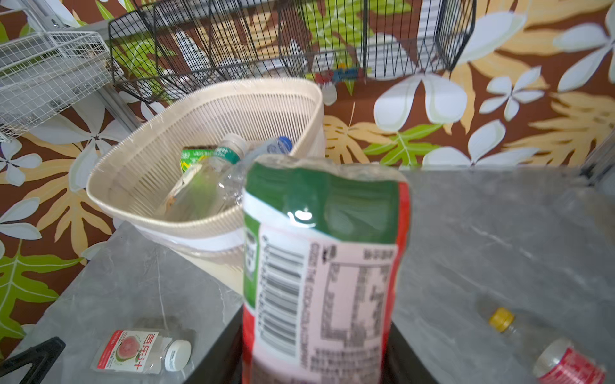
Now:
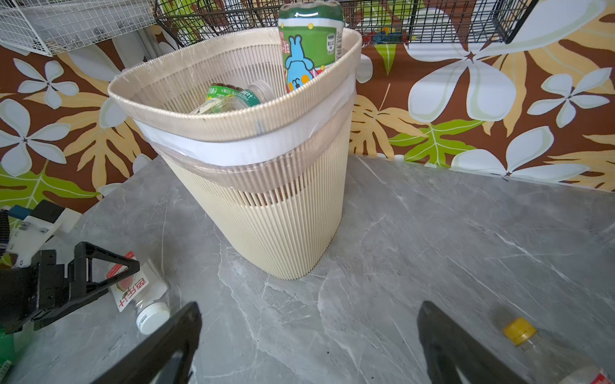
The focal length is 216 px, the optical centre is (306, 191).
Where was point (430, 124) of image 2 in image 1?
[397, 132]
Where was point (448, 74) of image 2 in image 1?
[406, 88]
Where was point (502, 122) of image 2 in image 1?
[459, 122]
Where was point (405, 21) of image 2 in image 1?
[359, 50]
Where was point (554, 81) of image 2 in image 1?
[497, 83]
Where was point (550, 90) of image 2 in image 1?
[494, 91]
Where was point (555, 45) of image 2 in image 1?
[492, 54]
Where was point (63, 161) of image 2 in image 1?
[38, 236]
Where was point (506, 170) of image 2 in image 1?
[471, 161]
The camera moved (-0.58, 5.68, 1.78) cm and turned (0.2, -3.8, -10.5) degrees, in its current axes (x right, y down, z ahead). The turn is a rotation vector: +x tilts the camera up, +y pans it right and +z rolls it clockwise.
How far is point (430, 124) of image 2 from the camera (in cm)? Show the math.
In image 1: (397, 132)
Lens distortion: small
Without the rotation = (397, 132) rotated by (-0.2, 3.8, 10.5) degrees = (424, 150)
Disparity in y = 150 - 124 = 26 px
Pixels from centre = 150 - 191 = -41 px
Depth = (focal length × move down - pixels from centre × move ahead) / disparity = (216 × 5.68 - (-41) × 1.78) / 26 = (1226.88 - (-72.98)) / 26 = 1299.86 / 26 = 50.0 cm
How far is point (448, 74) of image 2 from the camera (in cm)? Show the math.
In image 1: (406, 88)
Lens distortion: small, but non-square pixels can throw off triangulation
Depth by eye ≈ 42.1 cm
